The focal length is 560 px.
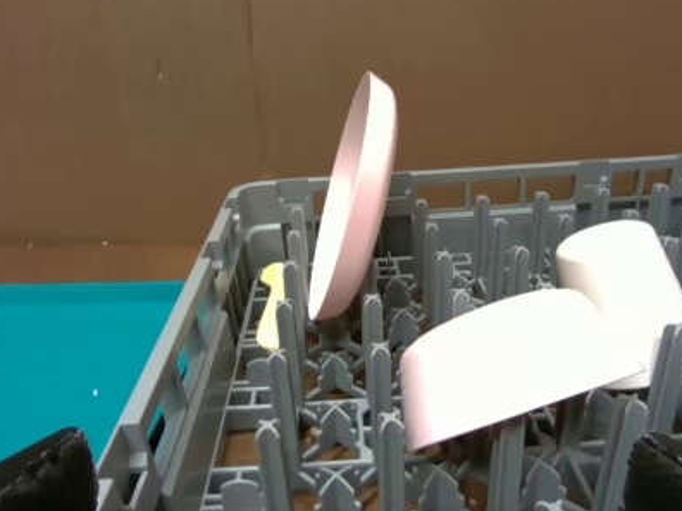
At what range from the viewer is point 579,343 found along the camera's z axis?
0.219 meters

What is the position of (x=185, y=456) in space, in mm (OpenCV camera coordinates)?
(-75, 98, 272)

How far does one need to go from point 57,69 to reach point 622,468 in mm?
620

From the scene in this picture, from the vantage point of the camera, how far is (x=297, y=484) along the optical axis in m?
0.299

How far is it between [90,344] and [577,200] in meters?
0.449

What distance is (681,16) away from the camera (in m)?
0.499

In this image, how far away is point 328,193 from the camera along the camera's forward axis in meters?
0.519

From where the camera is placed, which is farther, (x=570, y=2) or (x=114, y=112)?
(x=114, y=112)

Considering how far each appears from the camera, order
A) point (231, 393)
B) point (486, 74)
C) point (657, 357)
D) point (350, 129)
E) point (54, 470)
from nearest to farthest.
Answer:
1. point (54, 470)
2. point (657, 357)
3. point (231, 393)
4. point (350, 129)
5. point (486, 74)

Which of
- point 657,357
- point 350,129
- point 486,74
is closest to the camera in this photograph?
point 657,357

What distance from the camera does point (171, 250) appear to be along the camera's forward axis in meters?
0.642

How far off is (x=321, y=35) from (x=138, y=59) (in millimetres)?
191

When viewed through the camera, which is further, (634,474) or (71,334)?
(71,334)

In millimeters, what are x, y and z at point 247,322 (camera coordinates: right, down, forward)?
(-75, 54, 451)

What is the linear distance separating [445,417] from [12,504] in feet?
0.578

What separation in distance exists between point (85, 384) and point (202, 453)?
0.164 metres

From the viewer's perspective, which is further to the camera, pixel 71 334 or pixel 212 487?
pixel 71 334

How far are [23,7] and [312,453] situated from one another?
0.535m

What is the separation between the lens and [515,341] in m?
0.223

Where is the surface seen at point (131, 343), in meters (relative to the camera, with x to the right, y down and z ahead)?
(-0.172, 0.072, 0.465)

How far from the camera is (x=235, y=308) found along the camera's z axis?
1.447 feet

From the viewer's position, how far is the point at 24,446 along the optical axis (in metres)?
0.362

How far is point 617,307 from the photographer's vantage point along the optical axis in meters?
0.304
